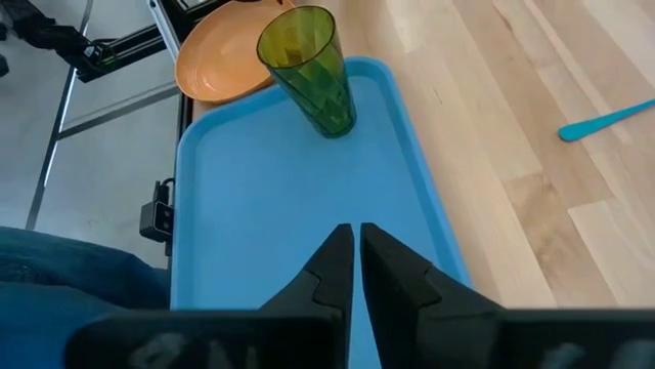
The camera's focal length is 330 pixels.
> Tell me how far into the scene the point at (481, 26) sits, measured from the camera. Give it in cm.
48.0 cm
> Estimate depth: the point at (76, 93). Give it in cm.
246.4 cm
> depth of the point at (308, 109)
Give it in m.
0.414 m
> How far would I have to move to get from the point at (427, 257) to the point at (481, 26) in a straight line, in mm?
350 mm
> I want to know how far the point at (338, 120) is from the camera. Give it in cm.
44.1 cm
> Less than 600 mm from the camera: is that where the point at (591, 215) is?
yes
